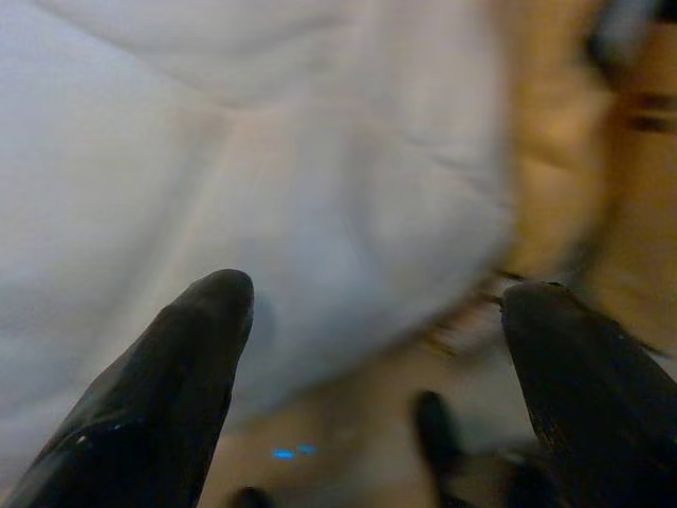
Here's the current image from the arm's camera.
Operator: Find the real distance, not the image one, between the surface at x=13, y=379 and the surface at x=280, y=250.
1) 12 centimeters 2) 7 centimeters
Robot: 2
Operator: Can you tell me whether the surface at x=8, y=164 or the surface at x=312, y=166 is closer to the camera?
1) the surface at x=8, y=164 2) the surface at x=312, y=166
Robot: 1
Operator: Between the surface at x=20, y=224 and the white sheet seen at x=266, y=159, which is at greater depth?
1) the white sheet seen at x=266, y=159 2) the surface at x=20, y=224
Robot: 1
Operator: I need to know: is the surface at x=280, y=250 nearer the camera than the surface at x=362, y=454 is?
1) Yes 2) No
Robot: 1
Operator: In three-dimensional space, how far apart are the surface at x=8, y=164 and the white sheet seen at x=266, y=159?
1) 16 centimeters 2) 10 centimeters 3) 6 centimeters
Robot: 3
